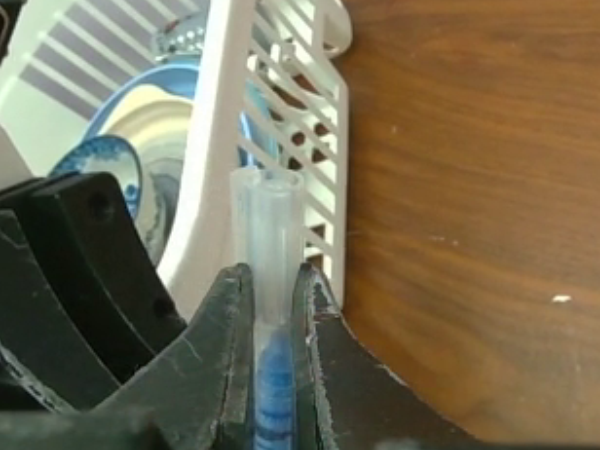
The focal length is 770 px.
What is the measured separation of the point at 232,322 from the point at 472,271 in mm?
328

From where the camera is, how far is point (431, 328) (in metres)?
0.425

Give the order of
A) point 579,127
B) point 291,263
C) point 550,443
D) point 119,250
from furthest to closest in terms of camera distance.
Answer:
point 579,127, point 119,250, point 291,263, point 550,443

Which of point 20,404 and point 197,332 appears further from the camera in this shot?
point 20,404

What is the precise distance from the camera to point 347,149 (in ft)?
1.737

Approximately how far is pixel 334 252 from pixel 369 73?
15.7 cm

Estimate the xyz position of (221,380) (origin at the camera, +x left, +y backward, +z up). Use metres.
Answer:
(0.009, -0.091, -0.018)

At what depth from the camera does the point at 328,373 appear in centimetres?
9.3

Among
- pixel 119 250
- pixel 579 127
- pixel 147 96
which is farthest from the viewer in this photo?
pixel 147 96

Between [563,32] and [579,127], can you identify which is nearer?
[579,127]

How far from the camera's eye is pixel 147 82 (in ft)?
1.829

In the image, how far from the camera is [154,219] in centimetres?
45.7

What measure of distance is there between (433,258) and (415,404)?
0.365 metres

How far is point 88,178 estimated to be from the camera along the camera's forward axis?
0.644 ft

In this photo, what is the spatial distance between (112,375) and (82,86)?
1.744 feet

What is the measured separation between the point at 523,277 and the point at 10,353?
0.977ft

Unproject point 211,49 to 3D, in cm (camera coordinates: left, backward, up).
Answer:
(4.5, -38.1, 8.8)

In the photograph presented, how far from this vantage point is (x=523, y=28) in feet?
1.571

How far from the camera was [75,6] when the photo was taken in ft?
2.059

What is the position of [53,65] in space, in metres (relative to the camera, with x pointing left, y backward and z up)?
(0.212, -0.647, 0.137)

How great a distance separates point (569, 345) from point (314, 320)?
291 mm

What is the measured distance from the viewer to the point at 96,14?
25.00 inches
